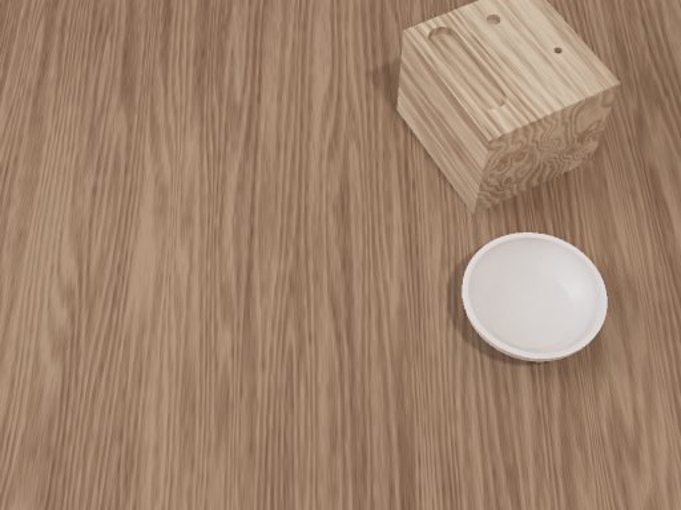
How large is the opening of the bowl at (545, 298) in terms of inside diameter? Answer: 74 millimetres.
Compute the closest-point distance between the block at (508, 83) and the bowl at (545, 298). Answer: 33 millimetres.
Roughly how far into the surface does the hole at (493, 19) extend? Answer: 4 millimetres.
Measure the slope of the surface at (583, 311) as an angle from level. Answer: 44°.
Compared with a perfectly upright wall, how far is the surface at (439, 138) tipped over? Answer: 0°.
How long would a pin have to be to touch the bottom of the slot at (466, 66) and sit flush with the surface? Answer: 6 millimetres.
